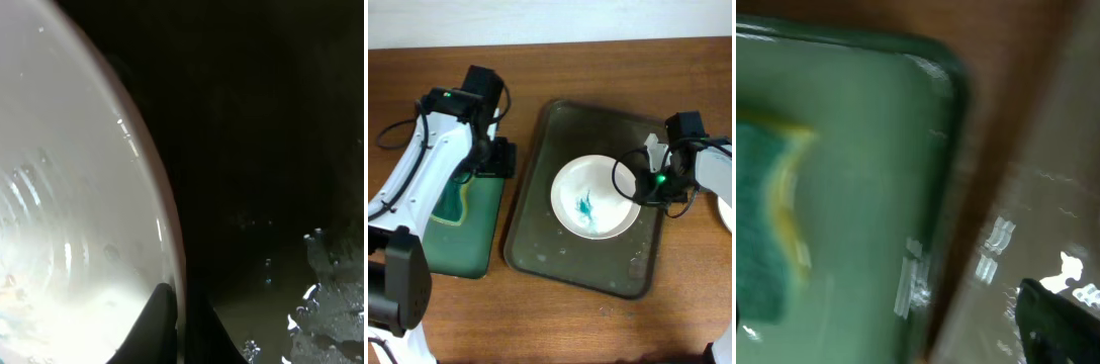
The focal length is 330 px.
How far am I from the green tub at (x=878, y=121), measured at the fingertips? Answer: ~10.6 centimeters
